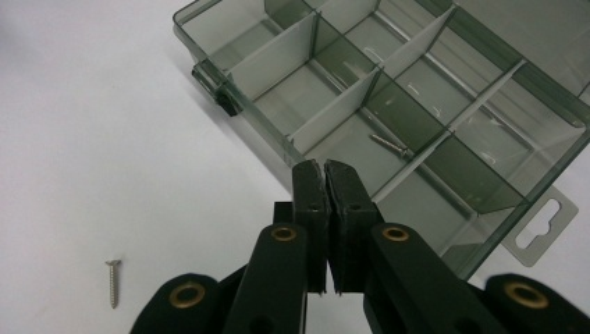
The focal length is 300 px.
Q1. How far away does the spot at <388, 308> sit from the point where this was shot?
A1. ~6.3 centimeters

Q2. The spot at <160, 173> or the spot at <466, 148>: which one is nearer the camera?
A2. the spot at <466, 148>

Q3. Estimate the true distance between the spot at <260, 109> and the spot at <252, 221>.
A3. ~7.1 centimeters

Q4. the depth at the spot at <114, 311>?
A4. ~15.6 centimeters

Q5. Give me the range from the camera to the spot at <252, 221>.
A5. ~17.1 centimeters

